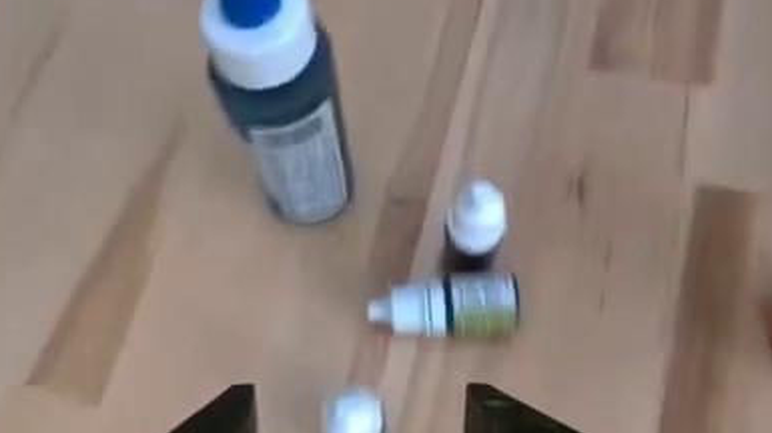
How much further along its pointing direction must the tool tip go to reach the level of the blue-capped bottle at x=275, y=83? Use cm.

About 8.4 centimeters

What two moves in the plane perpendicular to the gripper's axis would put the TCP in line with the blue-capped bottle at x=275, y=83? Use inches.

0.7 inches left, 1.9 inches up

